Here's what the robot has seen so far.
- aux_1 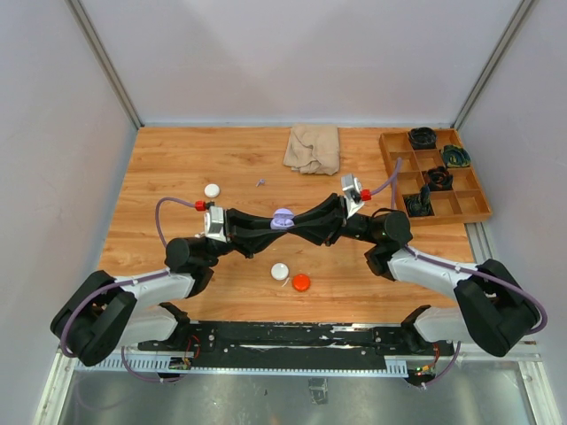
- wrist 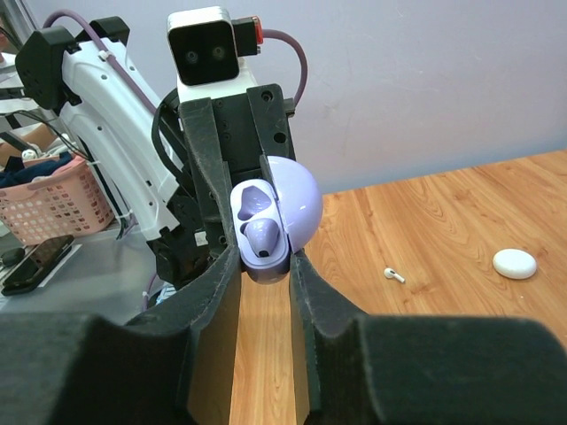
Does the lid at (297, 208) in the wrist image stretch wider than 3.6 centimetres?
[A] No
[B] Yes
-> A
